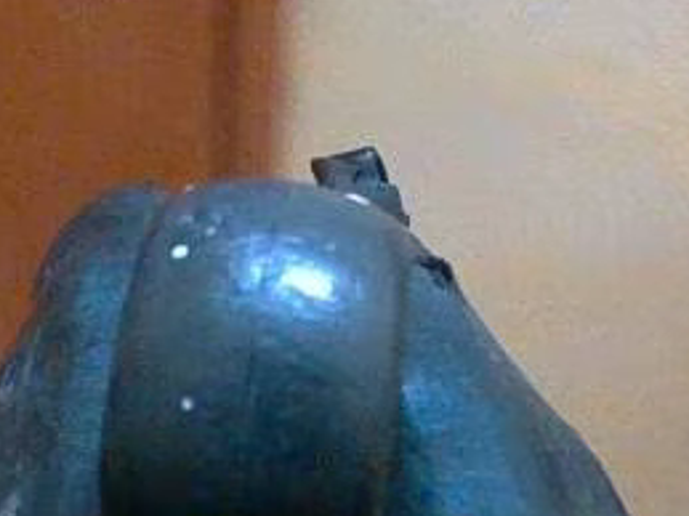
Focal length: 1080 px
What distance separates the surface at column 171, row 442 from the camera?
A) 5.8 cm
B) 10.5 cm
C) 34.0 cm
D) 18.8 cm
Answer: A) 5.8 cm
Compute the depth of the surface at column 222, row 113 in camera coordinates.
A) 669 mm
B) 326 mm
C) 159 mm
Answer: A) 669 mm
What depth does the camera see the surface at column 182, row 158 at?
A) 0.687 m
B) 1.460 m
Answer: A) 0.687 m
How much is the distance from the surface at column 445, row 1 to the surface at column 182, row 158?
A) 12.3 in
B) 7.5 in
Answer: B) 7.5 in
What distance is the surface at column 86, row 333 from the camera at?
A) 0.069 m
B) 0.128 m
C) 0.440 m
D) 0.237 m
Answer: A) 0.069 m
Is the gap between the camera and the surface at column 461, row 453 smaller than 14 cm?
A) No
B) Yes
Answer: B) Yes
